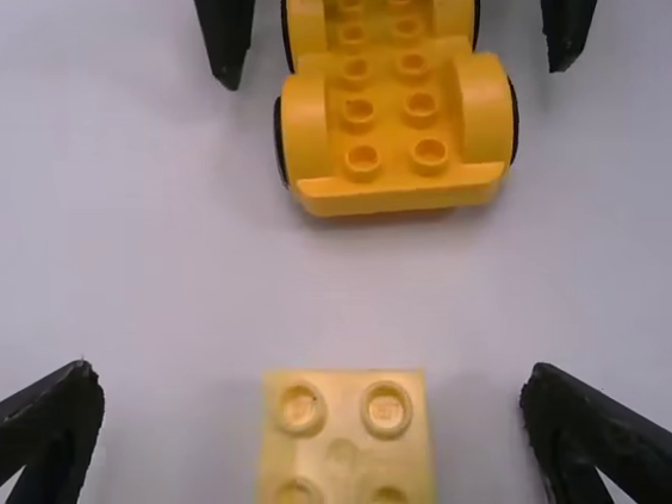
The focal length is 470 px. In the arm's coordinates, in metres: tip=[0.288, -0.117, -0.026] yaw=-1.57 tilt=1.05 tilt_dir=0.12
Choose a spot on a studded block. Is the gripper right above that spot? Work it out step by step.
Studded block: at (344, 439)
Spot straight below the gripper: (309, 391)
Offset right in the picture: about 0.007 m
Offset up in the picture: about -0.010 m
Picture right, in the arm's axes = (cos(yaw), sin(yaw)) = (cos(-1.57), sin(-1.57)) = (0.001, -1.000)
Picture up, in the arm's axes = (-sin(yaw), cos(yaw)) = (1.000, 0.001)
Move = offset right * picture right + offset up * picture up = 0.007 * (0.001, -1.000) + (-0.010) * (1.000, 0.001) = (-0.010, -0.007) m
New position = tip + move = (0.288, -0.117) + (-0.010, -0.007) = (0.278, -0.124) m
Length of the move = sqrt((-0.010)^2 + (-0.007)^2) = 0.012 m
Lined up (within 0.02 m)? 0.012 < 0.02, so yes
